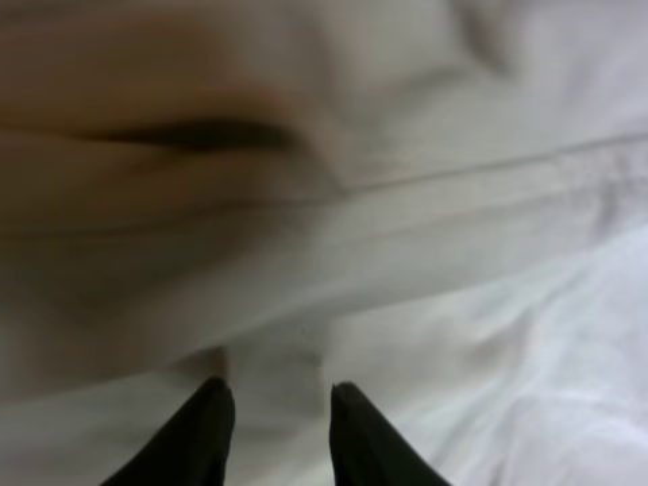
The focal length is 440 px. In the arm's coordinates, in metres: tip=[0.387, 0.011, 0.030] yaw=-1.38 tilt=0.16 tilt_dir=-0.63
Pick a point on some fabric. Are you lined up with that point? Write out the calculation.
Fabric: pixel (519, 128)
Where the gripper would land: (263, 310)
Offset right in the image ≈ 0.071 m
Offset up in the image ≈ 0.053 m
Image right, in the arm's axes = (cos(yaw), sin(yaw)) = (cos(-1.38), sin(-1.38)) = (0.190, -0.982)
Image up, in the arm's axes = (-sin(yaw), cos(yaw)) = (0.982, 0.190)
Move = offset right × image right + offset up × image up = 0.071 × (0.190, -0.982) + 0.053 × (0.982, 0.190) = (0.066, -0.060) m
New position = tip + move = (0.387, 0.011) + (0.066, -0.060) = (0.453, -0.049) m
Distance to move = √(0.066² + (-0.060)²) = 0.089 m
Lined up (within 0.02 m)? 0.089 ≥ 0.02, so no
